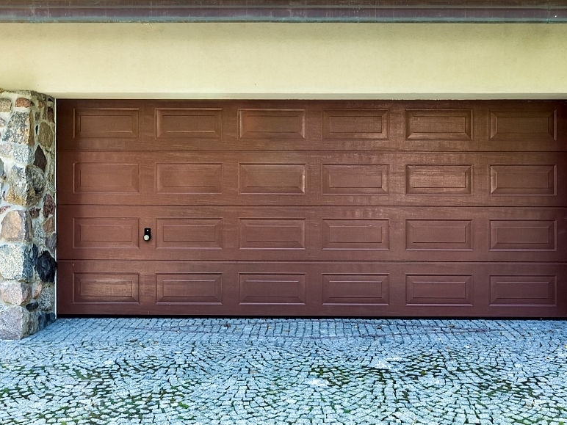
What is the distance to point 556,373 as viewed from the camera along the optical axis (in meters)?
3.49

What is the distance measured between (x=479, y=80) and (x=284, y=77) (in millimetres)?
1679

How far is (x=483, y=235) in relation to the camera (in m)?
4.77

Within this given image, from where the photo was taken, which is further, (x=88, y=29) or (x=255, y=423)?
(x=88, y=29)

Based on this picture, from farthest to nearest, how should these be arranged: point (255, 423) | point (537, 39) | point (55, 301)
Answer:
point (55, 301) > point (537, 39) > point (255, 423)

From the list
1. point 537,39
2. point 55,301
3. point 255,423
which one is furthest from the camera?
point 55,301

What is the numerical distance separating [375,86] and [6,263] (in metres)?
3.50

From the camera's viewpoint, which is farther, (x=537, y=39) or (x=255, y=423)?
(x=537, y=39)

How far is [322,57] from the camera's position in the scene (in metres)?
4.34

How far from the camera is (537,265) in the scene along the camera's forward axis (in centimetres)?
474

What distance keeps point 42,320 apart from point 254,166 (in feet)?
7.84

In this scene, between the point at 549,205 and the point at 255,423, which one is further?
the point at 549,205

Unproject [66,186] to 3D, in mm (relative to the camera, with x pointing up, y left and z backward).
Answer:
(247, 2065, -4982)

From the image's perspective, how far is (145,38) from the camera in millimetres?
4397

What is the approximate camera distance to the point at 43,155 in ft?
15.5

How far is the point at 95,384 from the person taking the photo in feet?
11.4

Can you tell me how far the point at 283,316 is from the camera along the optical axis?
16.3ft

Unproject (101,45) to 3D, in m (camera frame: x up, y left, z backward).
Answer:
(1.43, 1.55, -4.43)

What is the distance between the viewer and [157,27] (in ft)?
14.4

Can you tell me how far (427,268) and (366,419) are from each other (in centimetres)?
224

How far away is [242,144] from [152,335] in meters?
1.91

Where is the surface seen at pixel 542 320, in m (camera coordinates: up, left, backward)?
(-1.03, -2.48, -4.76)

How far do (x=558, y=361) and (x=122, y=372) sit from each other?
3182 mm
